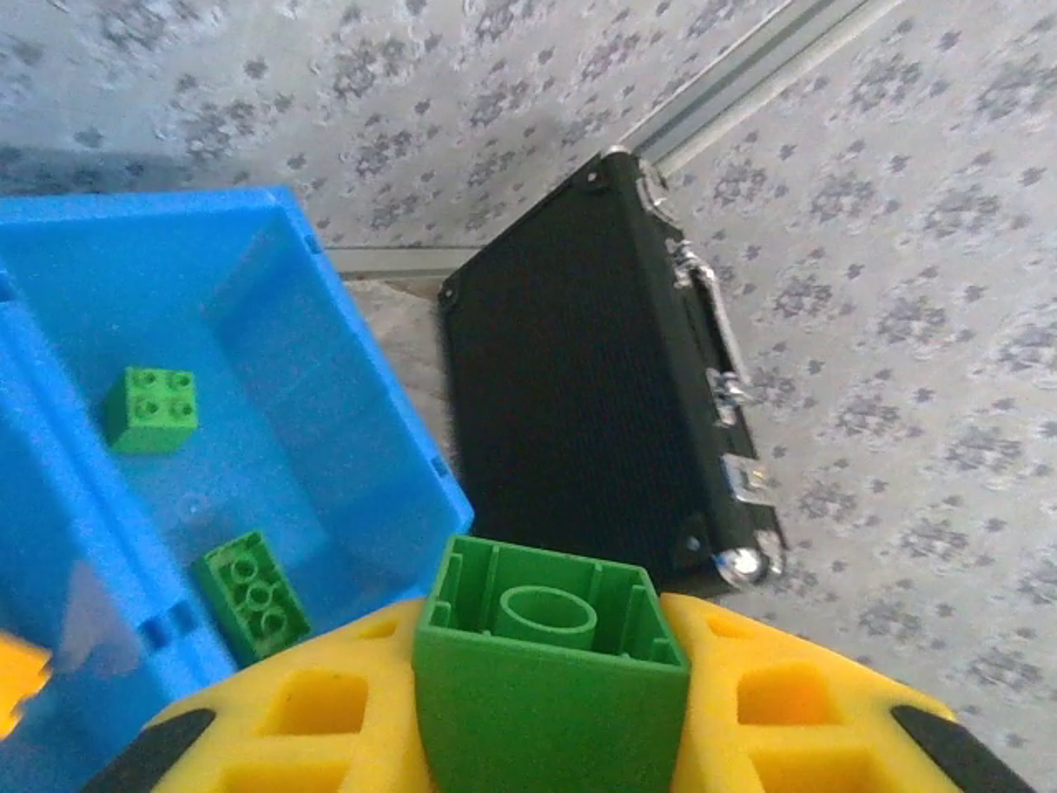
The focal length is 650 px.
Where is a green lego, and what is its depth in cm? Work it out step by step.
Location: (550, 663)
Edge pixels: (413, 664), (689, 664)
Size in pixels = 689 − 413 = 276 px
Actual size ≈ 3.0 cm
Depth = focal length × actual size ÷ size in pixels = 650 × 3.0 ÷ 276 = 7.1 cm
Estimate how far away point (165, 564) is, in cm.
23.1
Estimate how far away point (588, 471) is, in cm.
39.6
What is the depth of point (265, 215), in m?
0.334
